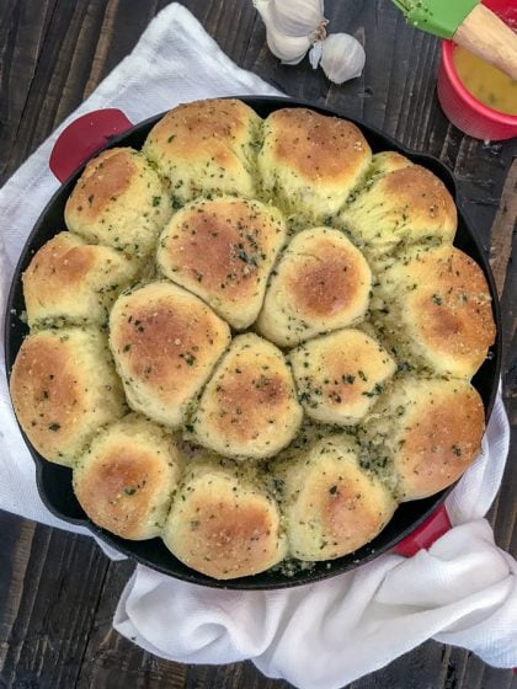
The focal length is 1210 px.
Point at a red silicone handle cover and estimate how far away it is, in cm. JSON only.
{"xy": [85, 139], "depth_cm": 79.7}
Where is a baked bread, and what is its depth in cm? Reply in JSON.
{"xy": [222, 327], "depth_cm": 69.6}
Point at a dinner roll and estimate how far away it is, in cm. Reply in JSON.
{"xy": [164, 348], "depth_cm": 68.1}
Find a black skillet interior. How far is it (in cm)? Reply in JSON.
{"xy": [156, 548], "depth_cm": 75.8}
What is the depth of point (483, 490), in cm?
83.5
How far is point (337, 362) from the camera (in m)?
0.689
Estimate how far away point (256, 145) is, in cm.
74.1
